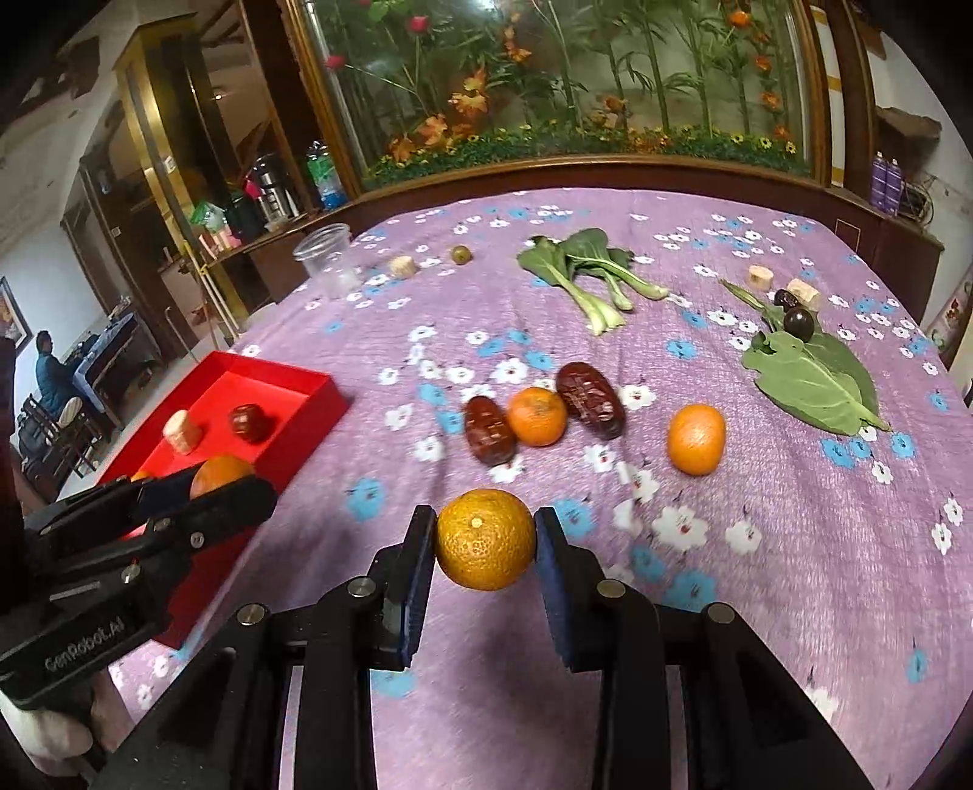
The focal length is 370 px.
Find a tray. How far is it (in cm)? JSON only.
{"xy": [235, 377], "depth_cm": 35.4}
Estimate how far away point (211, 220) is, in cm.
134.3
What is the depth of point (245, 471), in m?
0.13
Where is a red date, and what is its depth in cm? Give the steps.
Pixel: (585, 391)
Opposite edges: (569, 413), (613, 389)
Size in the image = √((613 − 569)² + (413 − 389)²) = 50 px
Physical size ≈ 2.8 cm
Depth = focal length × physical size ÷ size in the image = 370 × 2.8 ÷ 50 = 20.7 cm
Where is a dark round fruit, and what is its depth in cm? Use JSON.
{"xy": [795, 322], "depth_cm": 20.9}
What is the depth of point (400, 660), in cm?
6.4
